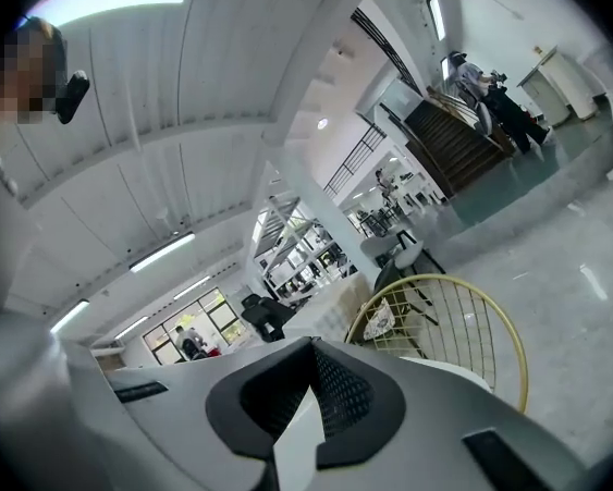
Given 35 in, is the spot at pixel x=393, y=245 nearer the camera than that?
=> no
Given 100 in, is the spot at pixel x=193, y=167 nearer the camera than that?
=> yes
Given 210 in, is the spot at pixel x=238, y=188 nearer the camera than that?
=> yes
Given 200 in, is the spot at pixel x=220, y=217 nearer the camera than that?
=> yes
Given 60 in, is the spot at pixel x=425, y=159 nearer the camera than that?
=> no
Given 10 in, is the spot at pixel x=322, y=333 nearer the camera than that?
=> no
